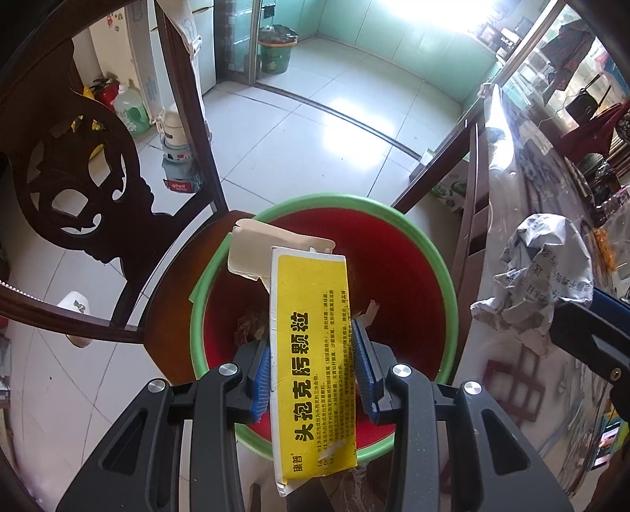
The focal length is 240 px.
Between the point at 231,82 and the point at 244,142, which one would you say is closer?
the point at 244,142

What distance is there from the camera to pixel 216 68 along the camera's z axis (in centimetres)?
110.1

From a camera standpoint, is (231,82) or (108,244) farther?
(231,82)

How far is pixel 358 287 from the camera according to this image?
0.29 meters

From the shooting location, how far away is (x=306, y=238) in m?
0.16

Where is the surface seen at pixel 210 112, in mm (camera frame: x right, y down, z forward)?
(-597, -867, 1087)

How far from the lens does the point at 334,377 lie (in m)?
0.10

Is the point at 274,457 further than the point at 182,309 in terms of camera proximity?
No

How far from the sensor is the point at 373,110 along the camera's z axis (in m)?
1.32

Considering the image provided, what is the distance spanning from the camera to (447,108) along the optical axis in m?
1.60

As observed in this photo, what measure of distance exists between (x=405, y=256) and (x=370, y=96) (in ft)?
5.52

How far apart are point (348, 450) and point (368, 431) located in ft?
0.41

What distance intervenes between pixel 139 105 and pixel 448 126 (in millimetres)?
2116

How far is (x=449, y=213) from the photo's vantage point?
1.15 meters

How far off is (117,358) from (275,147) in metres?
1.17

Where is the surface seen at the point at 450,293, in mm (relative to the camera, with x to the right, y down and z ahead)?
(133, 28, 212)

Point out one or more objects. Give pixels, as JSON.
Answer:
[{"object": "dark carved wooden chair", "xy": [75, 189]}]

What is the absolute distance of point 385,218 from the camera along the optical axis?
226 mm
